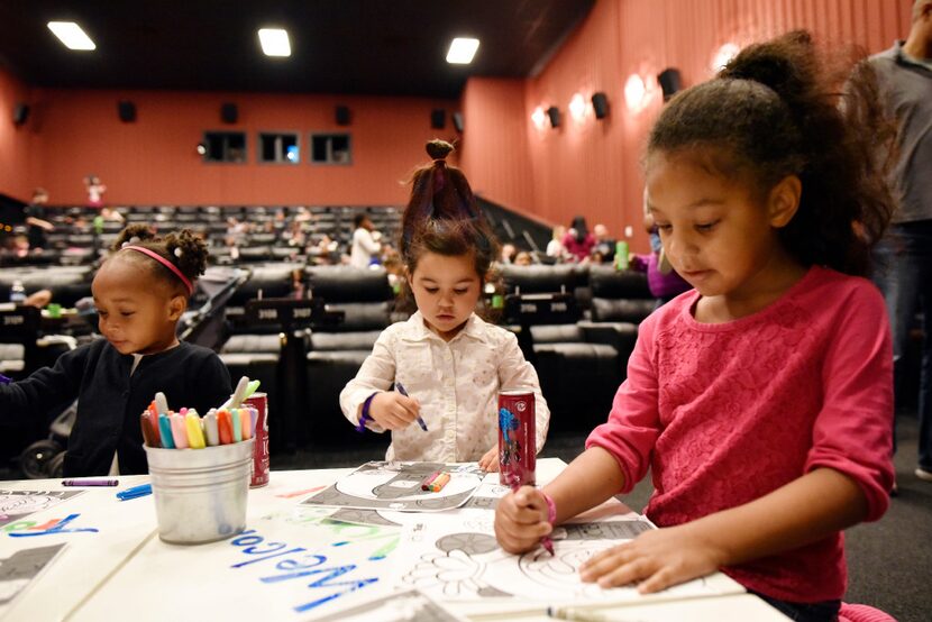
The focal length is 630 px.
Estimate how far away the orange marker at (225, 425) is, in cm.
71.6
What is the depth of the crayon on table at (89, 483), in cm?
94.8
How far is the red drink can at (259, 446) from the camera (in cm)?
96.3
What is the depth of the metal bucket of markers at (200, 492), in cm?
69.3
